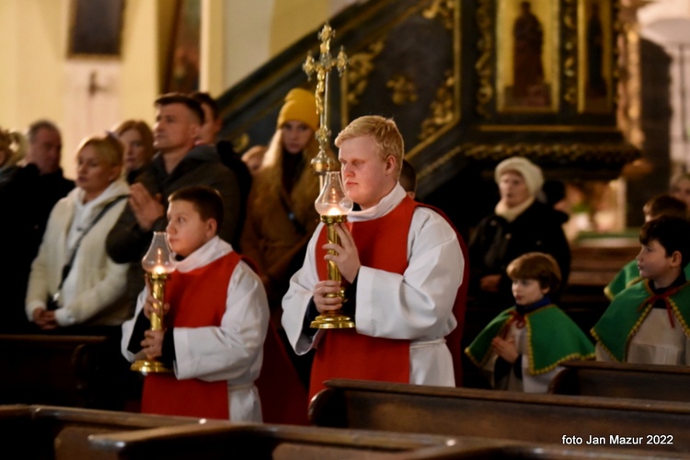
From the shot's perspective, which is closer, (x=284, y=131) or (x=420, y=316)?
(x=420, y=316)

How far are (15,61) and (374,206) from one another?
43.4 ft

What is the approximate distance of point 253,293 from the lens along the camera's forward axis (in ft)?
28.7

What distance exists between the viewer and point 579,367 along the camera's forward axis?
27.4 feet

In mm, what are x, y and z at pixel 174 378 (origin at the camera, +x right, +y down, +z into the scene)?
(-765, 666, 8737)

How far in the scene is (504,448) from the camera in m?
4.97

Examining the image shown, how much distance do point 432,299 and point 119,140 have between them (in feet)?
13.7

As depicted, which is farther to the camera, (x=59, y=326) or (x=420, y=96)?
(x=420, y=96)

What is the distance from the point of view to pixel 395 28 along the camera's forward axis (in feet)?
51.9

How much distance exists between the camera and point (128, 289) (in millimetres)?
10459

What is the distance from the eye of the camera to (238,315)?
865cm

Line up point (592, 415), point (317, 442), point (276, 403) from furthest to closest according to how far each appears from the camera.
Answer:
1. point (276, 403)
2. point (592, 415)
3. point (317, 442)

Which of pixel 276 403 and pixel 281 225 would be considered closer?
pixel 276 403

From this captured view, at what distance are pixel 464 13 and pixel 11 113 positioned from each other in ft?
21.4

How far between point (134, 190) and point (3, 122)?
10783 mm

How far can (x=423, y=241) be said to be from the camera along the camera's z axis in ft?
25.2

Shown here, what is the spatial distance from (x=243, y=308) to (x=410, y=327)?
1355 mm

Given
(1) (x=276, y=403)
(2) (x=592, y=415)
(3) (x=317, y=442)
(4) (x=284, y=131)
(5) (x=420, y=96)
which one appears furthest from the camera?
(5) (x=420, y=96)

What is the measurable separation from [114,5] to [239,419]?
12.1m

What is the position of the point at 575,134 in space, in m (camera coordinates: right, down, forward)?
(1.85, -0.76, 15.63)

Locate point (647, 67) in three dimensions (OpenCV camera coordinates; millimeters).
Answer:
(3694, -1985, 23821)

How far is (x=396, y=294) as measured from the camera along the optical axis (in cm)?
742

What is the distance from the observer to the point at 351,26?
15.9m
